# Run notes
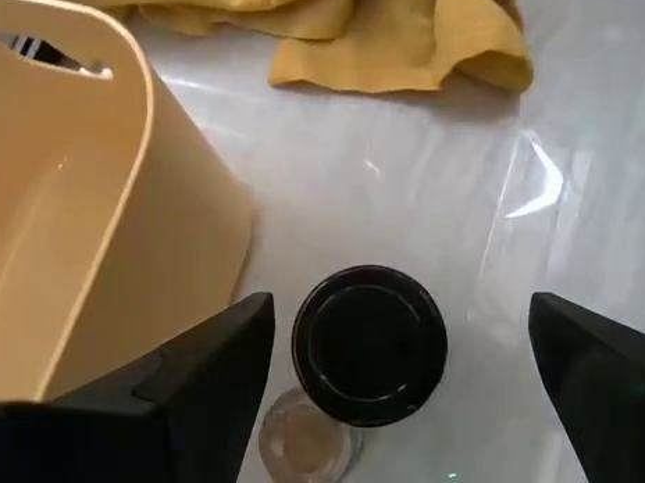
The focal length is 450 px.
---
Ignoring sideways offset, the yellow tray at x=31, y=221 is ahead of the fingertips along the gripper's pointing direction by 164 millimeters.
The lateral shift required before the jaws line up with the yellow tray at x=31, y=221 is 216 millimeters to the left.
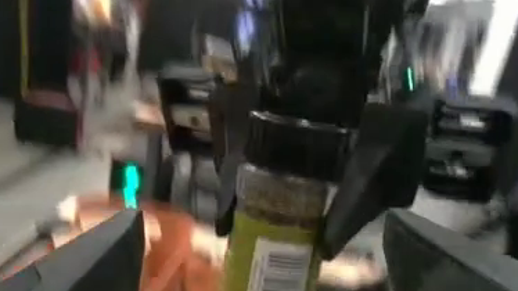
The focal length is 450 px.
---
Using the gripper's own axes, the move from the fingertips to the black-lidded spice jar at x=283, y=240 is 12 millimeters to the right, 38 millimeters down and 61 millimeters forward.
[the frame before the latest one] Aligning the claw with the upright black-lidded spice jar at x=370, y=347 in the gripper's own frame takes 9 millimeters to the left and 16 millimeters down.
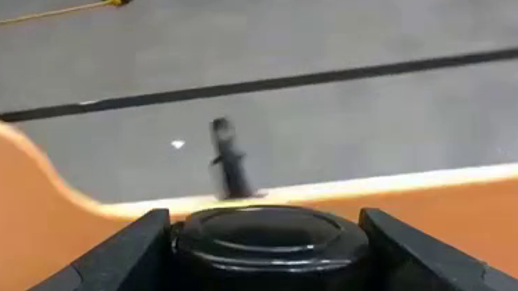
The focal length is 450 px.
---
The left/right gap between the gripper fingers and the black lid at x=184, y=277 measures 19 millimeters to the left.
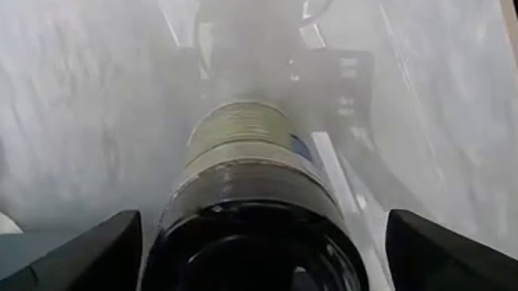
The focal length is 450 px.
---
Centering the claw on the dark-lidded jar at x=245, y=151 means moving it 6 millimeters to the left and 17 millimeters up.
